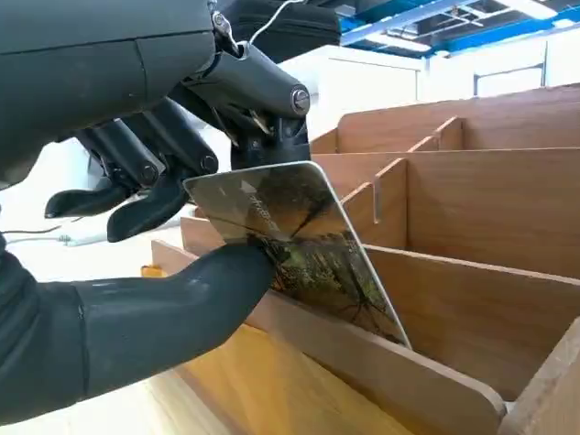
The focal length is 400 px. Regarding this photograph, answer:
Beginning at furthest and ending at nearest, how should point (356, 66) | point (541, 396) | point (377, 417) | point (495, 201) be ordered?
point (356, 66), point (495, 201), point (377, 417), point (541, 396)

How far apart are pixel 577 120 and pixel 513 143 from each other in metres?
0.027

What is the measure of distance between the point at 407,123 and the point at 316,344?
16.8 cm

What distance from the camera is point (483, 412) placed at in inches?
2.83

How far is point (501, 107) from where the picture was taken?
196 millimetres

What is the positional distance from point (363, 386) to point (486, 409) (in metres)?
0.033

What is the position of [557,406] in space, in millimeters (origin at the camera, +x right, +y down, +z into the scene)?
(47, 33, 69)

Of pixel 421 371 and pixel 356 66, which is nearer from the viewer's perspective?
pixel 421 371

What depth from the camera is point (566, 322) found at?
83 mm

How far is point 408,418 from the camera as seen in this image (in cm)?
8.8

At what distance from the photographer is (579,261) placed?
139 millimetres

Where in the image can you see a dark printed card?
(291, 235)

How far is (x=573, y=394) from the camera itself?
0.073 m

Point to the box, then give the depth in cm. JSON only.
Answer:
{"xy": [484, 180], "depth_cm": 16.0}

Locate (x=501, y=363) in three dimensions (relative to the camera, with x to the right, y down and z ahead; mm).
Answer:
(51, 36, 95)

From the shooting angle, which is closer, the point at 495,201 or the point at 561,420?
the point at 561,420

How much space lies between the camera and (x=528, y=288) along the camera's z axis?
0.284 ft

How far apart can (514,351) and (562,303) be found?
0.69 inches

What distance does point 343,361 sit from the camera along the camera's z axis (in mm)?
102
